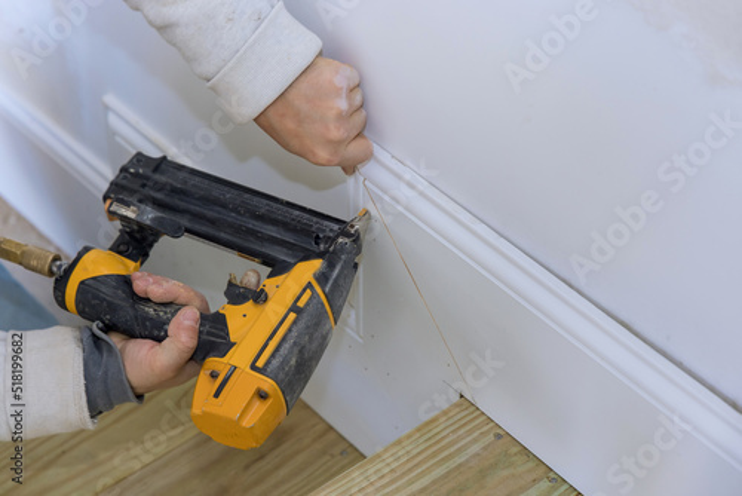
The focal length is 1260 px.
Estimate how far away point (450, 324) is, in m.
1.14
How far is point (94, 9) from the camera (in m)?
1.34
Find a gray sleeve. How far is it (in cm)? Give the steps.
Location: (104, 373)
Opposite edges: (92, 325), (112, 409)
Span in pixels = √((112 - 92)² + (409 - 325)²) = 86 px
True span ≈ 7.5 cm
Distance from the camera = focal length · true span / span in pixels = 1260 · 7.5 / 86 = 109.9 cm
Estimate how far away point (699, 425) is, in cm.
97.4
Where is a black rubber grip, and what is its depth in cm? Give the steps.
Location: (144, 315)
Opposite edges: (77, 291), (233, 345)
Span in pixels = √((233 - 77)² + (345 - 291)²) = 165 px
True span ≈ 14.7 cm
Distance from the camera = focal length · true span / span in pixels = 1260 · 14.7 / 165 = 112.3 cm
